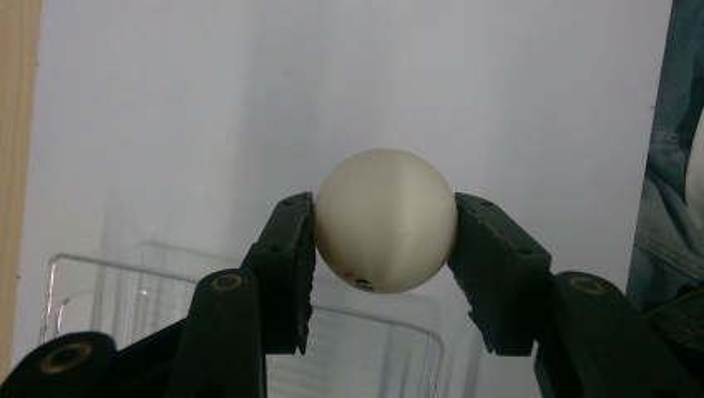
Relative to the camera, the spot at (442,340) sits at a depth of 0.27 m.
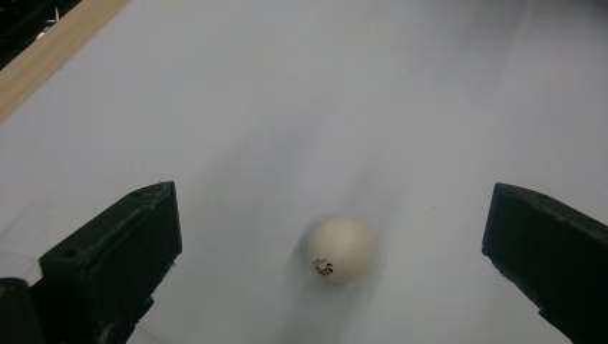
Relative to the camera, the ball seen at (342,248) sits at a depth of 0.17 m.
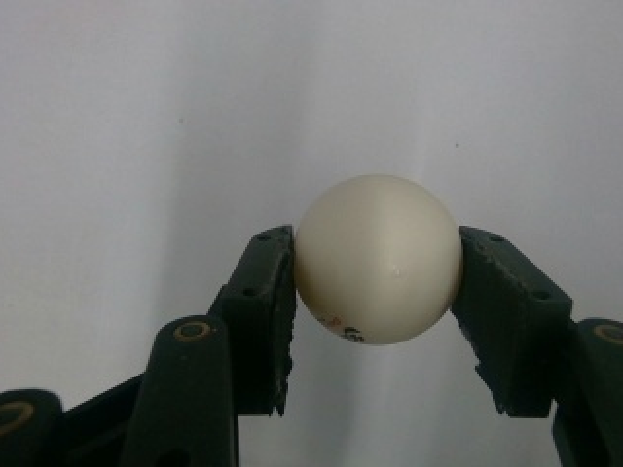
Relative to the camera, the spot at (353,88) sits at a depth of 0.19 m.
